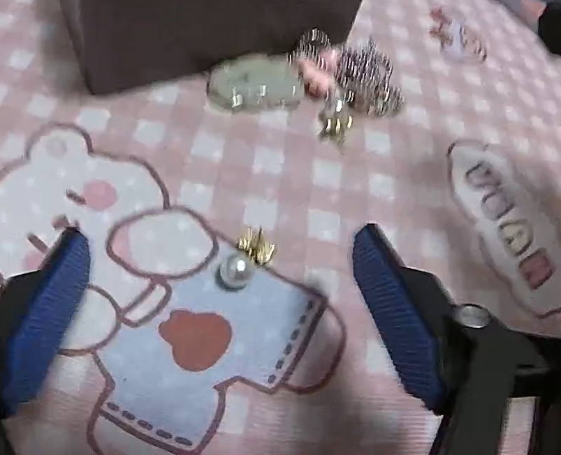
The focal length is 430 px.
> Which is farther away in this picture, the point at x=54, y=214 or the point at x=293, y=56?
The point at x=293, y=56
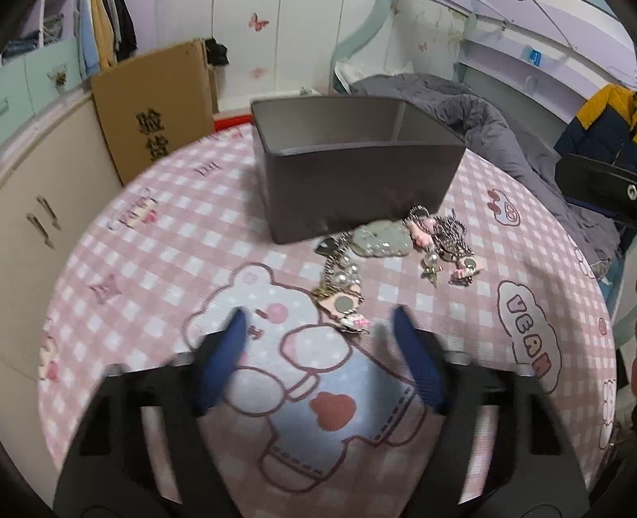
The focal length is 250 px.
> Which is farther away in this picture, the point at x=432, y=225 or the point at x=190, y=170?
The point at x=190, y=170
